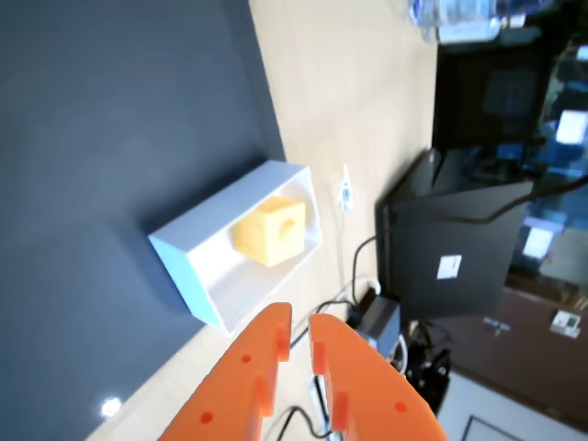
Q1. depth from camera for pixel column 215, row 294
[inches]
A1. The z-distance from the camera to pixel column 215, row 294 is 10.0 inches.

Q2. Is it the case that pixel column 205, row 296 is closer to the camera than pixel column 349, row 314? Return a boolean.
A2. True

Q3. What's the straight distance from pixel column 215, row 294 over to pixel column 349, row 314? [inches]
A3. The direct distance between pixel column 215, row 294 and pixel column 349, row 314 works out to 12.0 inches.

